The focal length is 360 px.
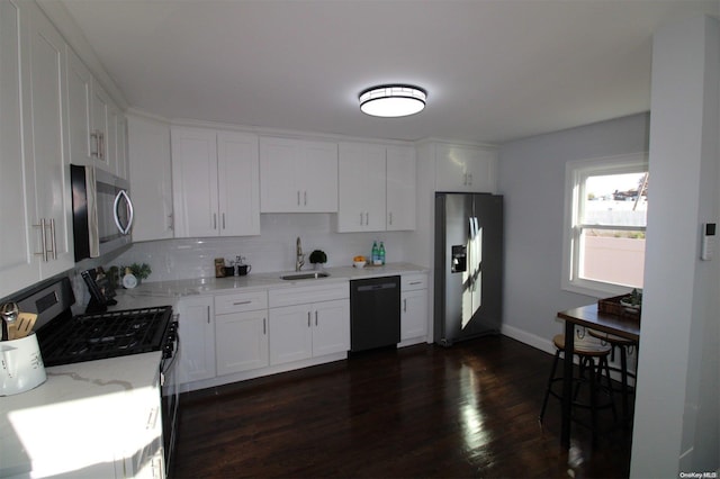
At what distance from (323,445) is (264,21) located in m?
2.50

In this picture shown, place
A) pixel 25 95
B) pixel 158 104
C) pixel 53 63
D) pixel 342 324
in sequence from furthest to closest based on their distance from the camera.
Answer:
pixel 342 324 → pixel 158 104 → pixel 53 63 → pixel 25 95

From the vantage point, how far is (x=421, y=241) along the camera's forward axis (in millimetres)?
4285

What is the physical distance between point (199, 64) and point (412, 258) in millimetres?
3142

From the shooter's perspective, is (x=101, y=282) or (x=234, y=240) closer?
(x=101, y=282)

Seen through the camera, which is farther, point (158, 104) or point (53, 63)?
point (158, 104)

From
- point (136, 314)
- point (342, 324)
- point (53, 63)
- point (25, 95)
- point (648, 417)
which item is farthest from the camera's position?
point (342, 324)

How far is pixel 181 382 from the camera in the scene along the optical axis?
3.02 meters

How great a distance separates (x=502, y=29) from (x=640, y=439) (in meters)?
2.19

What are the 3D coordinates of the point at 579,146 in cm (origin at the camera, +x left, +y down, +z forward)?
(-221, -93, 359)

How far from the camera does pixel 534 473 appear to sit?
6.96ft

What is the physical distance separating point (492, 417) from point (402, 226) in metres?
2.29

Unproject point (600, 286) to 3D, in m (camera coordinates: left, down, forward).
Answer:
(-2.36, 0.46, 3.50)

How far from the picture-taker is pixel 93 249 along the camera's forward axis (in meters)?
1.61

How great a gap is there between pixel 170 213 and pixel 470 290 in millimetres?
3244

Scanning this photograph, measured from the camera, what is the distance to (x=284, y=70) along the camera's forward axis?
210cm

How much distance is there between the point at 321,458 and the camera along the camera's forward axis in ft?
7.45

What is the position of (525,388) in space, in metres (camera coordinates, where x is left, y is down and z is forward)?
(-1.45, 1.30, 3.12)

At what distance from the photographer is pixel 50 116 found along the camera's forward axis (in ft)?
4.58

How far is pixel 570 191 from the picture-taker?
3.69 metres

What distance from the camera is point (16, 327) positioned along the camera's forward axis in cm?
126

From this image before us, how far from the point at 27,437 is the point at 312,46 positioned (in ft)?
6.29

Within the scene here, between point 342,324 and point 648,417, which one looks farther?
point 342,324
